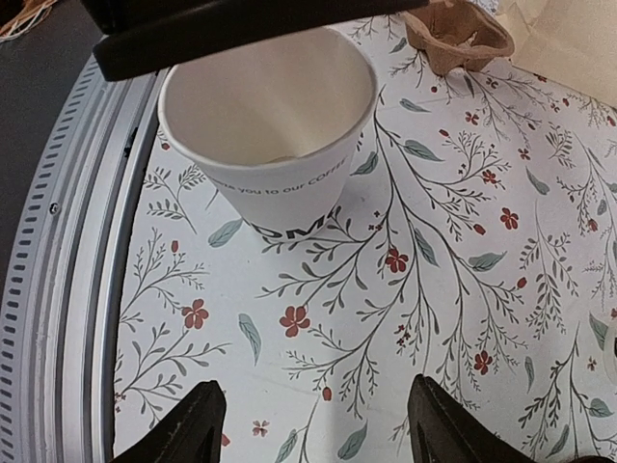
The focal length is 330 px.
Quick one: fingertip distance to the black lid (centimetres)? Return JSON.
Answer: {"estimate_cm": 10.2}
